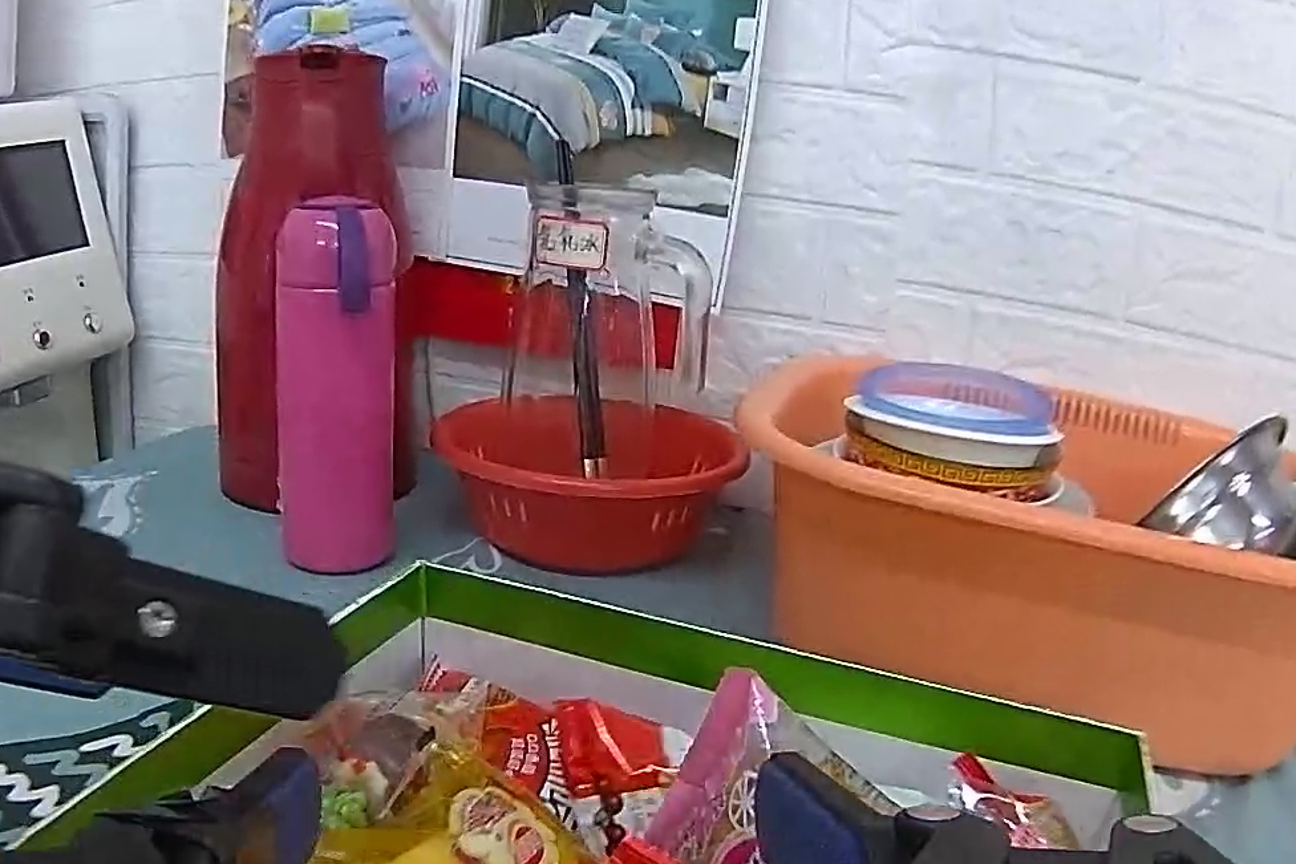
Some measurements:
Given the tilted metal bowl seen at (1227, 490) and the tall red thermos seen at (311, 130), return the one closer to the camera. Looks like the tilted metal bowl.
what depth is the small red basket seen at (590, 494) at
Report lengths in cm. Close to 47.6 centimeters.
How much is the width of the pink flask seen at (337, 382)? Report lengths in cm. My estimate is 5.9 centimeters.
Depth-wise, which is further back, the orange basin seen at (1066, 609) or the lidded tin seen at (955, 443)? the lidded tin
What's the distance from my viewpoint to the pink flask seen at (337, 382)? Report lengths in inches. Somewhere near 18.5 inches.
